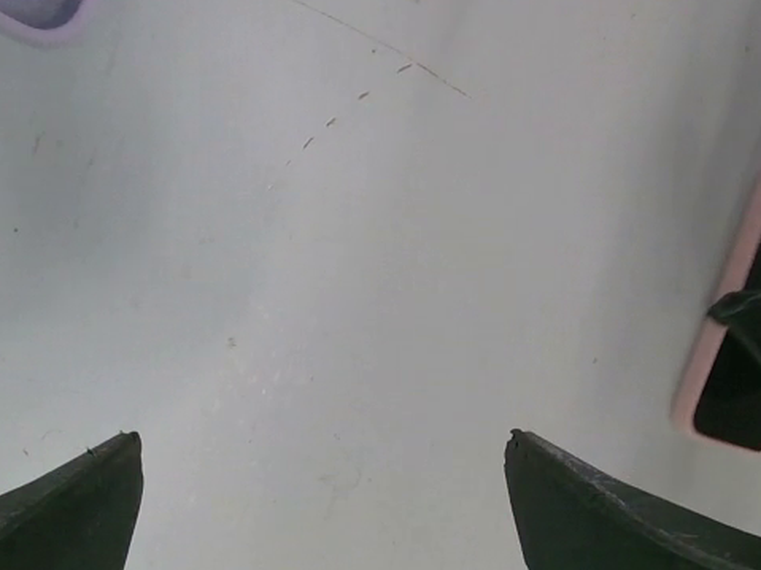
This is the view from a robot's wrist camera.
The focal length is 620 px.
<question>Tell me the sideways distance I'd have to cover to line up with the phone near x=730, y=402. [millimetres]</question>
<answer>right 224 millimetres</answer>
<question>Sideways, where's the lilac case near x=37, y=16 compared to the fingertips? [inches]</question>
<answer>left 3.0 inches</answer>
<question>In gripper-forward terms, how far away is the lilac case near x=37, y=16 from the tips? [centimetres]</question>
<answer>9.8 centimetres</answer>
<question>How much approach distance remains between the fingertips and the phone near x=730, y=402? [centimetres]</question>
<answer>11.6 centimetres</answer>
